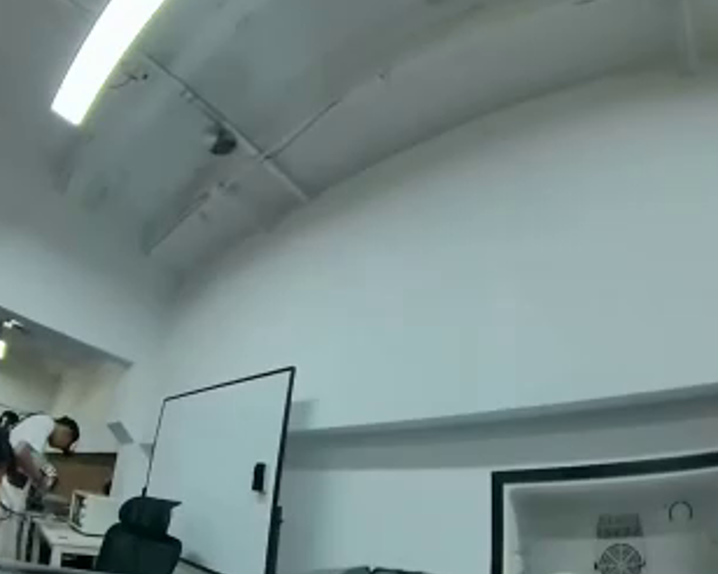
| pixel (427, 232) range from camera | 1619 mm |
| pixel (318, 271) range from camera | 1973 mm |
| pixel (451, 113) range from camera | 1927 mm |
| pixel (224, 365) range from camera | 2091 mm |
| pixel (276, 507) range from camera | 1103 mm |
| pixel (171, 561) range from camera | 932 mm |
